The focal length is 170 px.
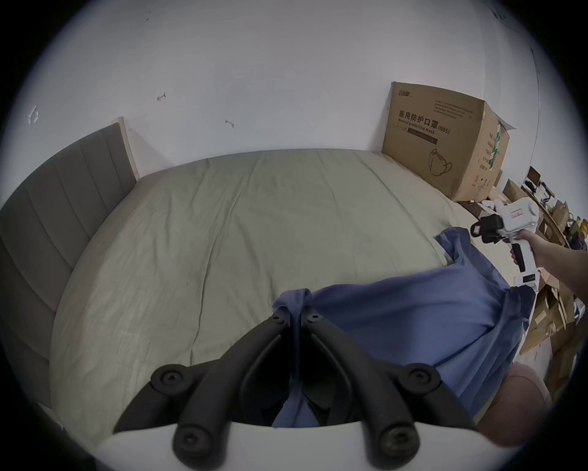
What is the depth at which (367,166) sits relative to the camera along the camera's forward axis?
0.703 meters

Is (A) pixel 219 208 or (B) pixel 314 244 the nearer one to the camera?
(B) pixel 314 244

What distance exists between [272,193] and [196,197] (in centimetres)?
23.7

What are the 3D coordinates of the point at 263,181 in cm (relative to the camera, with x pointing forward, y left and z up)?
(54.2, 9.8, 17.9)

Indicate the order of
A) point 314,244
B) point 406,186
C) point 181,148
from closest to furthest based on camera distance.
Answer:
1. point 314,244
2. point 406,186
3. point 181,148

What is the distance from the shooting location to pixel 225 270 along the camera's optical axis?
0.940ft

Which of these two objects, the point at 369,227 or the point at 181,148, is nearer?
the point at 369,227

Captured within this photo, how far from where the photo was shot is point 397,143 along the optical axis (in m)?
0.826

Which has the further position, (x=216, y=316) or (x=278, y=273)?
(x=278, y=273)

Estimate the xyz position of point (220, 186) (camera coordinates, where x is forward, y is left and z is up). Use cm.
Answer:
(52.2, 24.1, 16.2)

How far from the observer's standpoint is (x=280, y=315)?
0.099 metres

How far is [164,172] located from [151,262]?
2.141ft

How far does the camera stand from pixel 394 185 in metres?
0.570

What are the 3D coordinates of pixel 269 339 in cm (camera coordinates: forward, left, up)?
(7.5, 1.2, -5.0)

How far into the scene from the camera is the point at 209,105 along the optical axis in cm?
60.9

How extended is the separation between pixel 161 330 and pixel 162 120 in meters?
0.923

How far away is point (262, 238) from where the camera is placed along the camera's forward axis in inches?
13.70

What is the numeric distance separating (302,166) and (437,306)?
0.626m

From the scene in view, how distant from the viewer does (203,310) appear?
229 mm

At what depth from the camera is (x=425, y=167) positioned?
67.7 centimetres

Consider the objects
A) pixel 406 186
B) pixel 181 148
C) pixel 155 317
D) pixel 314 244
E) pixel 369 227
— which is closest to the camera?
pixel 155 317

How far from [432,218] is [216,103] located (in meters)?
0.994

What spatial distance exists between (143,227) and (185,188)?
0.218m
